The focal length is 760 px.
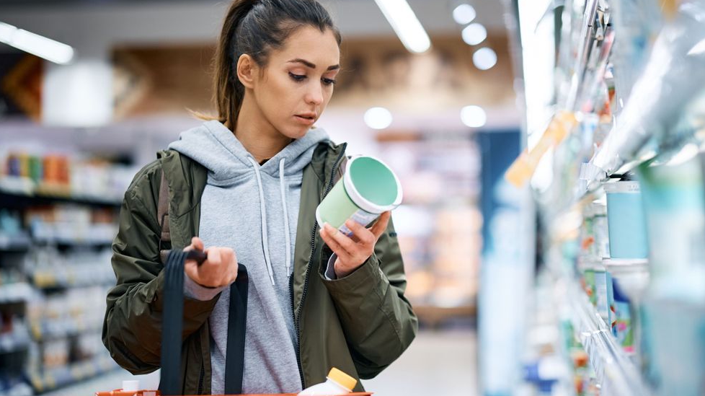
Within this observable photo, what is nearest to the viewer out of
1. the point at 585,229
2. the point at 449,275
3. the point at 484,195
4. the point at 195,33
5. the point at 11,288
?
the point at 585,229

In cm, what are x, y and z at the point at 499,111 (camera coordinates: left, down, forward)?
(-180, -106, 932)

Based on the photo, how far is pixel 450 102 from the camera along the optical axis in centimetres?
891

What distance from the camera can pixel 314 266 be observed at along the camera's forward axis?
4.97ft

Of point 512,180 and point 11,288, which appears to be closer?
point 512,180

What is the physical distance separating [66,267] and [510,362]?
393 cm

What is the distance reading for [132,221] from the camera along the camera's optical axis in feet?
4.95

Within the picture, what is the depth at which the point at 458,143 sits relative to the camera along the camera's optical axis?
13158 millimetres

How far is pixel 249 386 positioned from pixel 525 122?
16.6 ft

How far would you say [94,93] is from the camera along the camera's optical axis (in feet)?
30.4

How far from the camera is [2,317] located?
5690 millimetres

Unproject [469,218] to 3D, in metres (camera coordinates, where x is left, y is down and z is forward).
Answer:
(-1.96, 0.34, 12.79)

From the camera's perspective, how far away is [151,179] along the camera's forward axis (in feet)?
5.01

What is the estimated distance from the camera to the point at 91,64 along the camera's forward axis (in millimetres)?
9293

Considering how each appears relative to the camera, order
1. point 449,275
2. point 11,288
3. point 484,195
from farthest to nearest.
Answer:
point 449,275 > point 484,195 > point 11,288

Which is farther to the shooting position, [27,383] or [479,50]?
[479,50]

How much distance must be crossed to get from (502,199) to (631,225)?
6.31m

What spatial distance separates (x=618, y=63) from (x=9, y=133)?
38.5 ft

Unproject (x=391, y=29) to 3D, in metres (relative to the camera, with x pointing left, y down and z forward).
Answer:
(-0.45, -1.96, 8.92)

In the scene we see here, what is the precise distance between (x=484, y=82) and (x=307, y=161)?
753cm

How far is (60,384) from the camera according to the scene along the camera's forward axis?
628 centimetres

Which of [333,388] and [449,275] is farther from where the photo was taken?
[449,275]

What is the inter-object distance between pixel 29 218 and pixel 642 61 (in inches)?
234
